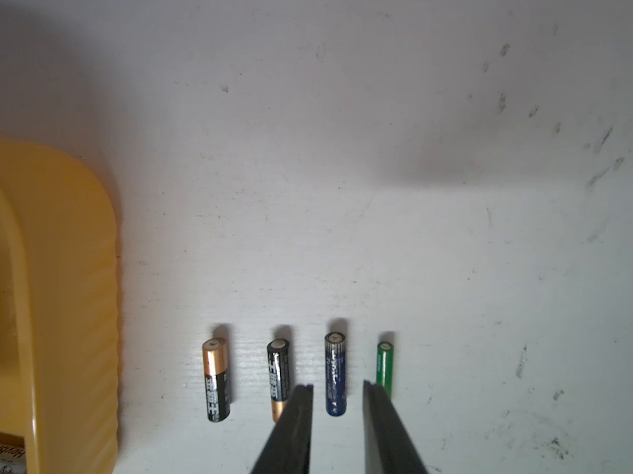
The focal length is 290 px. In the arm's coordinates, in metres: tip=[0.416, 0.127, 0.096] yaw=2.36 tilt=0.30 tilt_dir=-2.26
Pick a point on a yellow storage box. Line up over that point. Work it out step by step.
Yellow storage box: pixel (19, 217)
Going straight down, the gripper lands at: (339, 299)
Error right in the picture ≈ -0.122 m
Error up in the picture ≈ 0.053 m
Picture right, in the arm's axes = (cos(yaw), sin(yaw)) = (cos(2.36), sin(2.36)) = (-0.710, 0.704)
Picture up, in the arm's axes = (-sin(yaw), cos(yaw)) = (-0.704, -0.710)
Move = error right × picture right + error up × picture up = -0.122 × (-0.710, 0.704) + 0.053 × (-0.704, -0.710) = (0.049, -0.124) m
Goal = tip + move = (0.416, 0.127) + (0.049, -0.124) = (0.465, 0.003) m
Length of the move = √(0.049² + (-0.124)²) = 0.133 m
Lined up before the move (within 0.02 m)? 0.133 ≥ 0.02, so no
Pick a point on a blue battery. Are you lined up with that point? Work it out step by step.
Blue battery: pixel (335, 339)
Going straight down, the gripper lands at: (339, 299)
Error right in the picture ≈ -0.002 m
Error up in the picture ≈ -0.020 m
Picture right, in the arm's axes = (cos(yaw), sin(yaw)) = (cos(2.36), sin(2.36)) = (-0.710, 0.704)
Picture up, in the arm's axes = (-sin(yaw), cos(yaw)) = (-0.704, -0.710)
Move = error right × picture right + error up × picture up = -0.002 × (-0.710, 0.704) + (-0.020) × (-0.704, -0.710) = (0.015, 0.013) m
Goal = tip + move = (0.416, 0.127) + (0.015, 0.013) = (0.431, 0.140) m
Length of the move = √(0.015² + 0.013²) = 0.01985 m
Lined up (within 0.02 m)? 0.01985 < 0.02, so yes
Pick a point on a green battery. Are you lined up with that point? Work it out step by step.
Green battery: pixel (384, 348)
Going straight down, the gripper lands at: (339, 299)
Error right in the picture ≈ 0.027 m
Error up in the picture ≈ -0.026 m
Picture right, in the arm's axes = (cos(yaw), sin(yaw)) = (cos(2.36), sin(2.36)) = (-0.710, 0.704)
Picture up, in the arm's axes = (-sin(yaw), cos(yaw)) = (-0.704, -0.710)
Move = error right × picture right + error up × picture up = 0.027 × (-0.710, 0.704) + (-0.026) × (-0.704, -0.710) = (-0.001, 0.037) m
Goal = tip + move = (0.416, 0.127) + (-0.001, 0.037) = (0.415, 0.164) m
Length of the move = √((-0.001)² + 0.037²) = 0.037 m
Lined up (within 0.02 m)? 0.037 ≥ 0.02, so no
